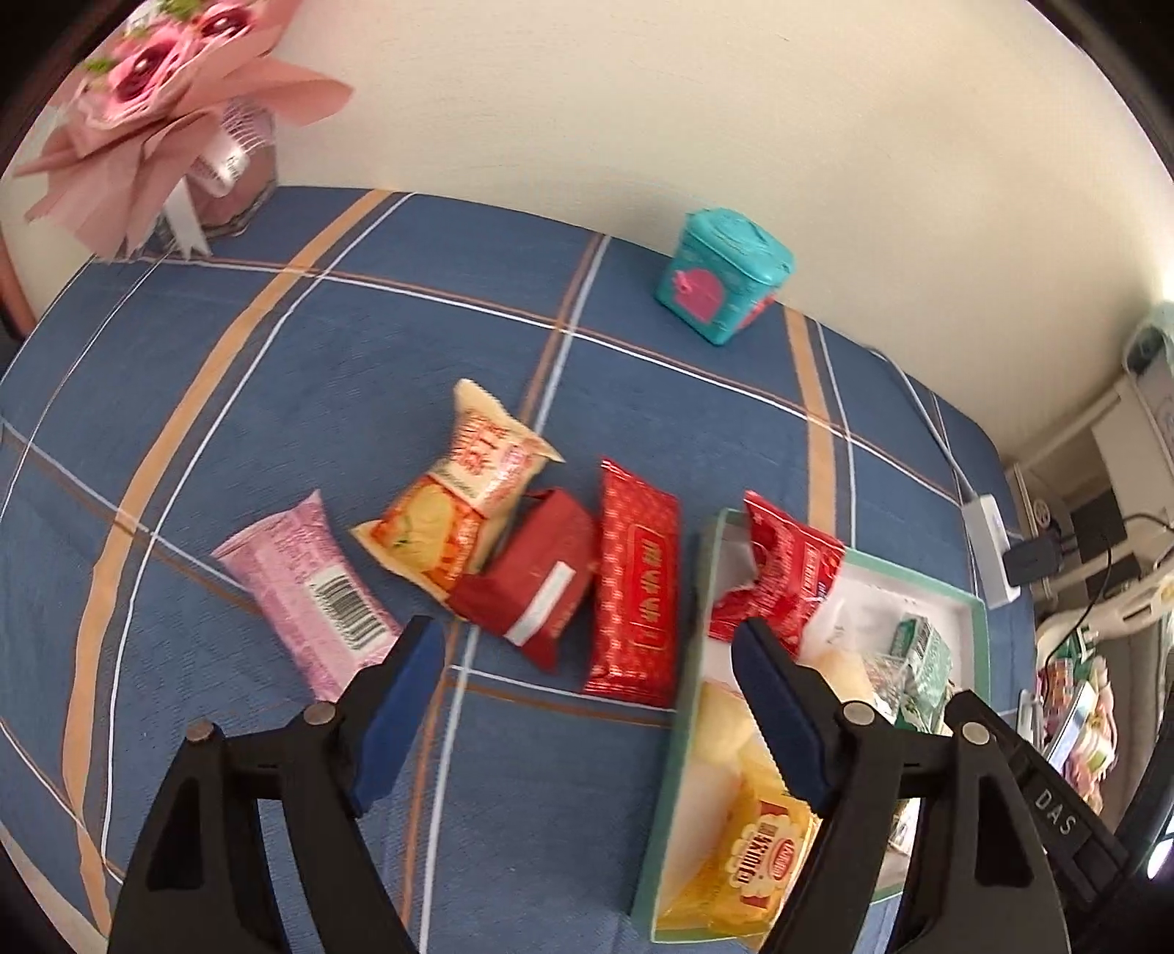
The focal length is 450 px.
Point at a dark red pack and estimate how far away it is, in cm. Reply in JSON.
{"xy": [533, 580], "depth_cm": 19.7}
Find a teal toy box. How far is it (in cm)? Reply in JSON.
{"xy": [723, 276], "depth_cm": 28.6}
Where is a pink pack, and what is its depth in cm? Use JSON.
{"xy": [309, 588], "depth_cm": 16.3}
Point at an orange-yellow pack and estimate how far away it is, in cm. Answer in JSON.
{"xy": [463, 500], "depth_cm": 19.5}
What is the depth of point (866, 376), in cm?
39.0
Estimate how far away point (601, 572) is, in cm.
20.6
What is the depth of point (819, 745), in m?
0.06
